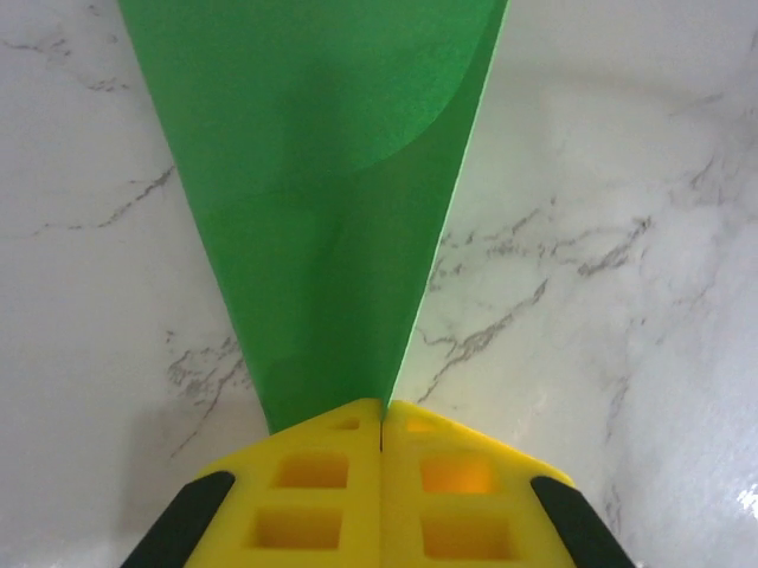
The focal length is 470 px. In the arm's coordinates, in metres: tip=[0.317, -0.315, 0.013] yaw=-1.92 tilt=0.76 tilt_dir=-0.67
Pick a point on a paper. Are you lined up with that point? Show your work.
Paper: at (320, 178)
Where the gripper would land if lowered straight down: (379, 425)
Error right in the picture ≈ -0.015 m
Error up in the picture ≈ 0.052 m
Picture right, in the arm's axes = (cos(yaw), sin(yaw)) = (cos(-1.92), sin(-1.92)) = (-0.342, -0.940)
Picture up, in the arm's axes = (-sin(yaw), cos(yaw)) = (0.940, -0.342)
Move = error right × picture right + error up × picture up = -0.015 × (-0.342, -0.940) + 0.052 × (0.940, -0.342) = (0.054, -0.004) m
Goal = tip + move = (0.317, -0.315) + (0.054, -0.004) = (0.371, -0.319) m
Length of the move = √(0.054² + (-0.004)²) = 0.054 m
Lined up (within 0.02 m)? 0.054 ≥ 0.02, so no
